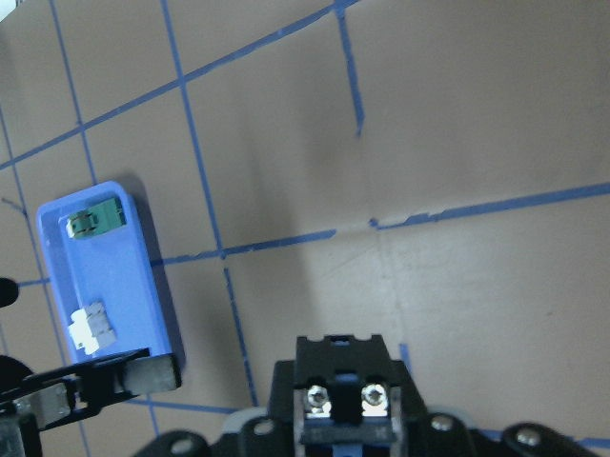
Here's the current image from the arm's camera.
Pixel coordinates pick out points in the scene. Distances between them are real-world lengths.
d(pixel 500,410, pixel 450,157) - 268 millimeters.
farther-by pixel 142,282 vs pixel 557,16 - 295 millimeters.
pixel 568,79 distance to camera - 380 millimeters.
